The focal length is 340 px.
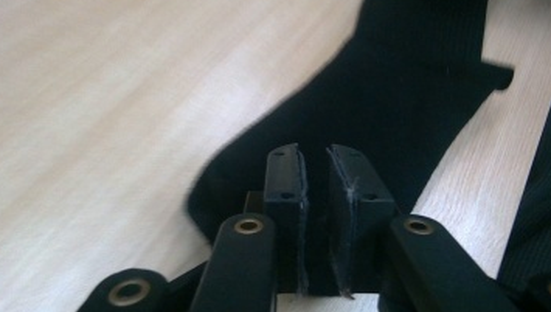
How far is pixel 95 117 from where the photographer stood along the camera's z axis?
18.3 centimetres

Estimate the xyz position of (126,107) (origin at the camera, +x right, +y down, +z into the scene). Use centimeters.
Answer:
(-8.2, -2.6, 18.7)

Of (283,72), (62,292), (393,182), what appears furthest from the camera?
(283,72)

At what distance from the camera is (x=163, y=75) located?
0.199 m

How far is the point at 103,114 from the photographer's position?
18.4 cm

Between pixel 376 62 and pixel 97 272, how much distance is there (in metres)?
0.188

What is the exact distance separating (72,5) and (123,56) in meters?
0.061

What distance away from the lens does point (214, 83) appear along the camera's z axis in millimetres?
198

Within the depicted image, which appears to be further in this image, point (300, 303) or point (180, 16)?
point (180, 16)

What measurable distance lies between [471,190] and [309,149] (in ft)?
0.282

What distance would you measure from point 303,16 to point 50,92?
161 mm

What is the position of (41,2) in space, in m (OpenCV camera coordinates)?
(-0.153, -0.100, 0.224)

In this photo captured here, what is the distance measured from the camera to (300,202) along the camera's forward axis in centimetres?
7.8

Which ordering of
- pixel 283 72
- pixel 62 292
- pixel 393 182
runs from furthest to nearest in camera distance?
pixel 283 72 > pixel 393 182 > pixel 62 292

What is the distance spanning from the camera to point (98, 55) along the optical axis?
204 millimetres

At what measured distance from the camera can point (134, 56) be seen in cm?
20.5

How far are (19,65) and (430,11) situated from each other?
262 millimetres

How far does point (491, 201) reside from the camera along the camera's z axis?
6.61 inches

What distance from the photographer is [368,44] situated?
21.7 cm

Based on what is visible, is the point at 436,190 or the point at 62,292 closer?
the point at 62,292

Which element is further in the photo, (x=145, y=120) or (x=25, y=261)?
(x=145, y=120)

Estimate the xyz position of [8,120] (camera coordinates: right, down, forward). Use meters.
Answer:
(-0.140, -0.019, 0.179)

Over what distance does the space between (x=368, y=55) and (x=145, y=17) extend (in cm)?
14.6
